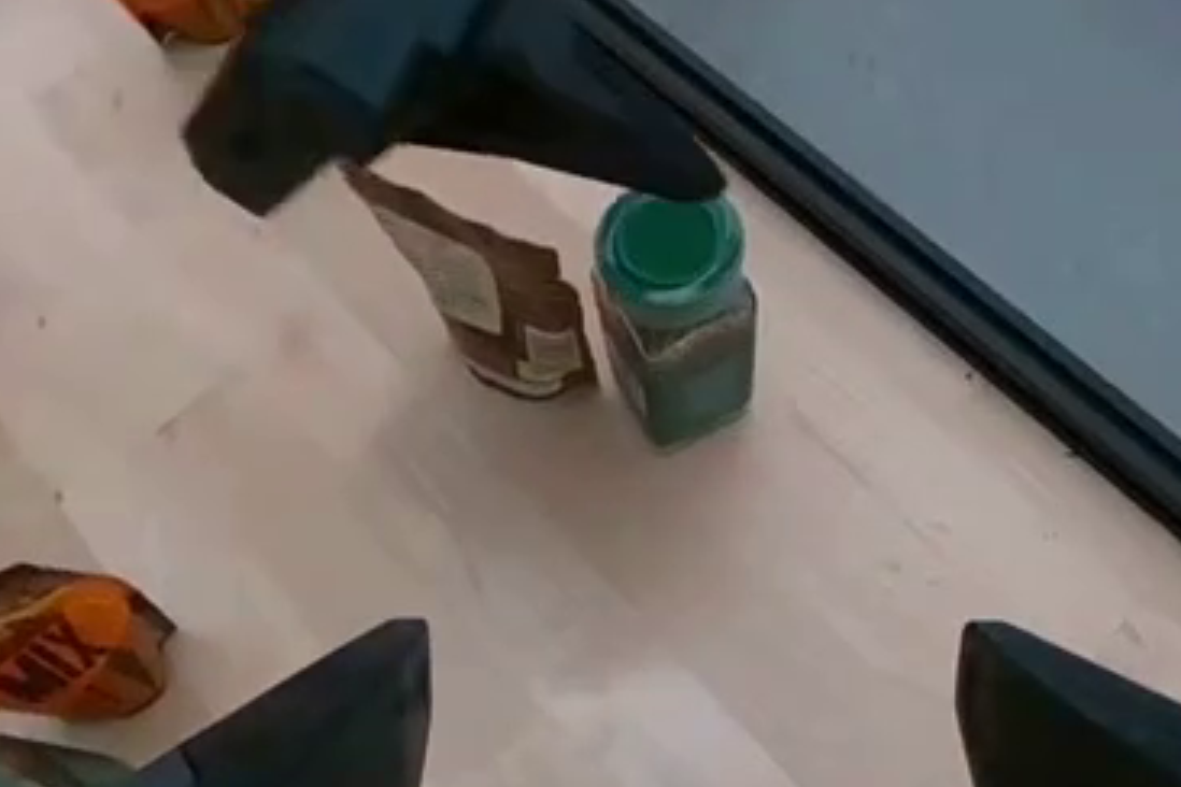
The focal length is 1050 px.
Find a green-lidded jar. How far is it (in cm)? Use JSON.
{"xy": [672, 282], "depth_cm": 30.5}
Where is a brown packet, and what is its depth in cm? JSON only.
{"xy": [43, 646], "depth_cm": 34.4}
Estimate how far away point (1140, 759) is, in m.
0.076
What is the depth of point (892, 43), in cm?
148.5
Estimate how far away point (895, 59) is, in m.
1.475
